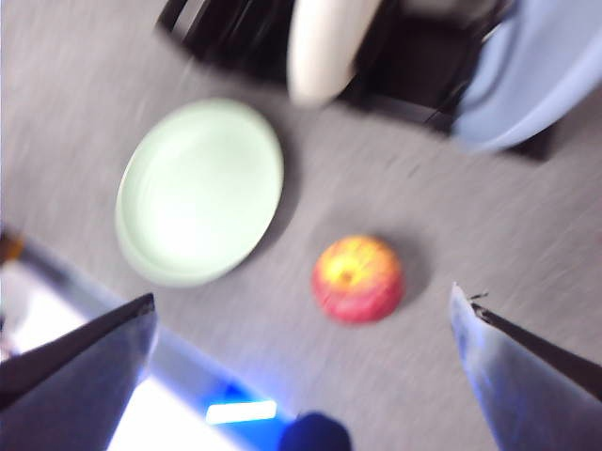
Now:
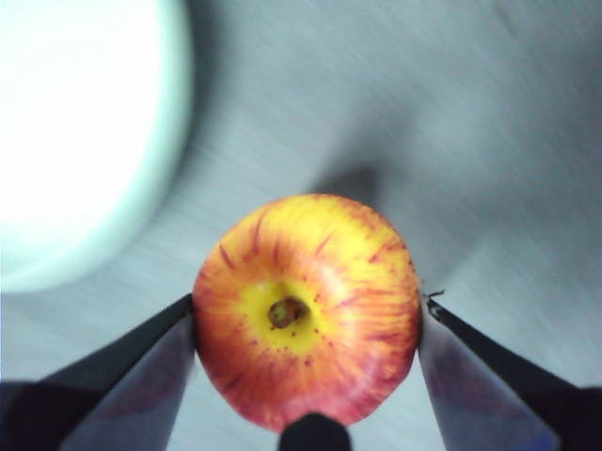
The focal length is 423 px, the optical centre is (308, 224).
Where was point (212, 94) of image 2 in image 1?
[288, 200]
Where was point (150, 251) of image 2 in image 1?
[255, 270]
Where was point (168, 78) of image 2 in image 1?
[270, 193]
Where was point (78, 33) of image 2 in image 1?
[235, 178]
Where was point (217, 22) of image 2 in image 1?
[292, 171]
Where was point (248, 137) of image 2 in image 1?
[302, 217]
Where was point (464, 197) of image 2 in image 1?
[397, 238]
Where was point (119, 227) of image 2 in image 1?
[244, 255]
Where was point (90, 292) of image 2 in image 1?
[226, 292]
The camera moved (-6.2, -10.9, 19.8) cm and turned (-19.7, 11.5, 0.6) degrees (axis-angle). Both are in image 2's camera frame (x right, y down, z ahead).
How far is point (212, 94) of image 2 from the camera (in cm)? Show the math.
Match in image 1: (288, 200)
Lens distortion: small
Corrected for the turn = (288, 200) rotated by (19.7, -11.5, -0.6) degrees = (193, 42)
Parallax in y = 42 - 94 = -52 px
Pixels from centre = 42 - 224 = -182 px
Depth = (focal length × move down - pixels from centre × move ahead) / parallax = (423 × (-10.9) - (-182) × 19.8) / (-52) = (-4610.7 - (-3603.6)) / (-52) = -1007.1 / (-52) = 19.4 cm
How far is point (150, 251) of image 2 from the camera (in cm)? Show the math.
Match in image 1: (255, 270)
Lens distortion: small
Corrected for the turn = (255, 270) rotated by (19.7, -11.5, -0.6) degrees = (162, 122)
Parallax in y = 122 - 251 = -129 px
Pixels from centre = 122 - 224 = -102 px
Depth = (focal length × move down - pixels from centre × move ahead) / parallax = (423 × (-10.9) - (-102) × 19.8) / (-129) = (-4610.7 - (-2019.6)) / (-129) = -2591.1 / (-129) = 20.1 cm
